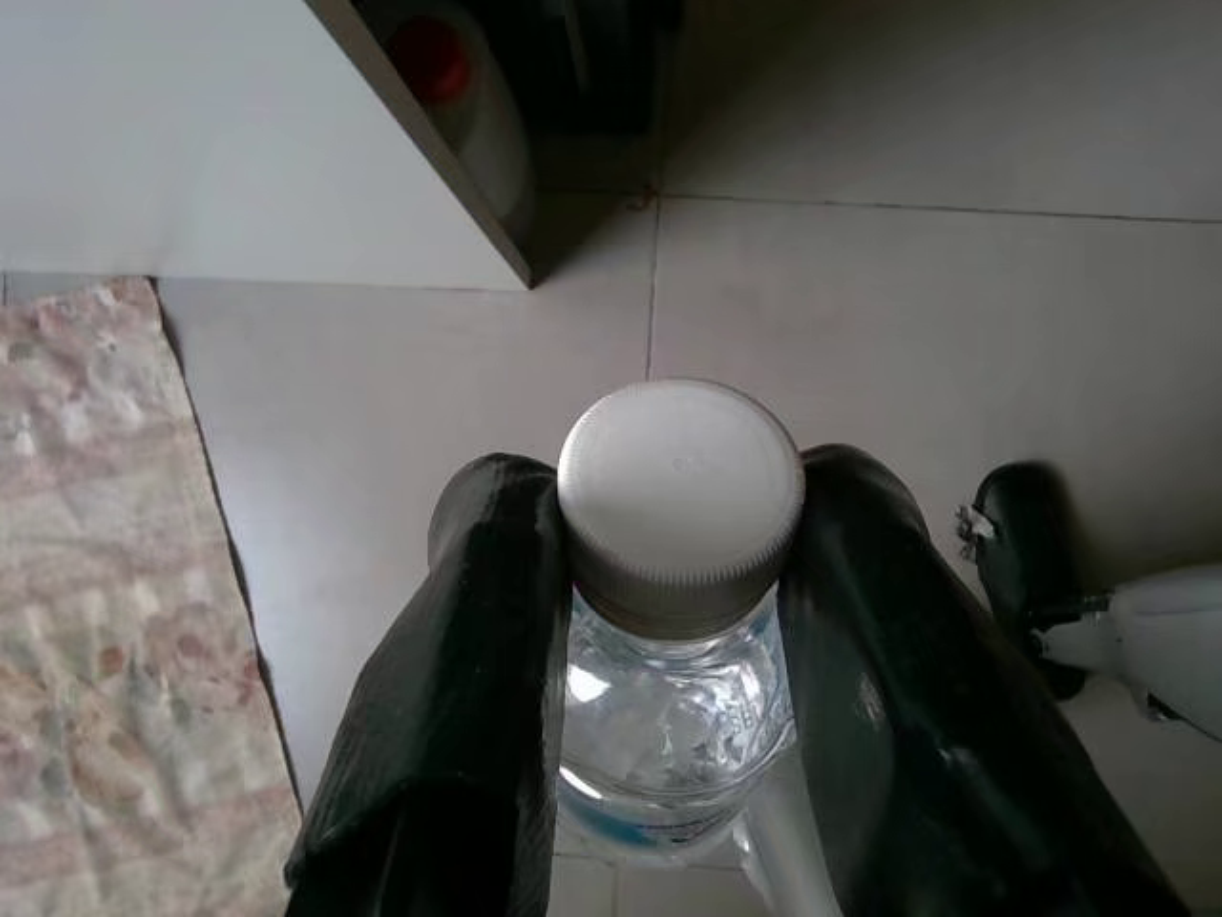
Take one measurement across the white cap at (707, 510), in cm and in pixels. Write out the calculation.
True size ≈ 2.5 cm
Edge pixels: (562, 510), (800, 510)
Size in pixels = 800 - 562 = 238 px
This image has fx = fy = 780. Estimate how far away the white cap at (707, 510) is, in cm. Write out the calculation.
Distance from the camera = focal length * true size / size in pixels = 780 * 2.5 / 238 = 8.2 cm
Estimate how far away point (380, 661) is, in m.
0.063
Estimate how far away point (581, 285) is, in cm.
67.3
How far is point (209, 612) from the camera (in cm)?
71.1
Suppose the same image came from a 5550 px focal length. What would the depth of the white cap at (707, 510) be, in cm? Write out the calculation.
Distance from the camera = focal length * true size / size in pixels = 5550 * 2.5 / 238 = 58.3 cm
